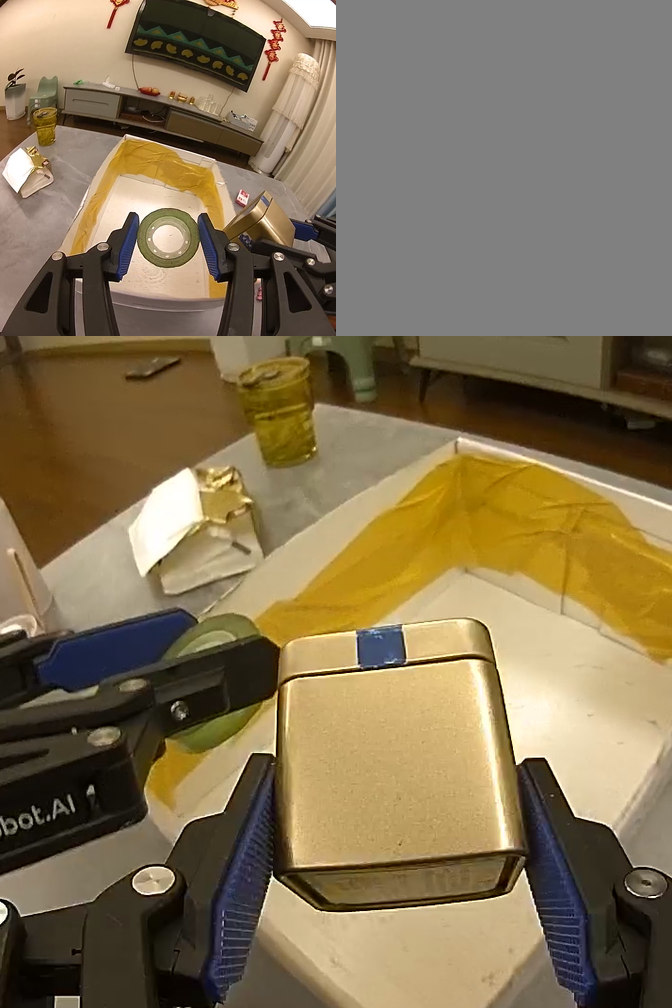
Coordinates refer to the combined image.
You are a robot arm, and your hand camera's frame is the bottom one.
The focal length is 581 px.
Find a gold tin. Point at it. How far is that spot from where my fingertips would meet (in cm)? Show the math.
Where the fingertips would meet: at (400, 778), depth ≈ 12.9 cm
Gold tin: at (397, 748), depth ≈ 10.0 cm
Forward = object depth − fingertip depth = 10.0 − 12.9 = -2.9 cm
Right of the fingertips ≈ -0.1 cm
Down from the fingertips ≈ -1.4 cm
Distance = √(forward² + right² + down²) = √((-2.9)² + (-0.1)² + (-1.4)²) = 3.2 cm
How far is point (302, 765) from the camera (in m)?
0.10
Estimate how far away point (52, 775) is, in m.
0.08
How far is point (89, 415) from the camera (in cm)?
220.8
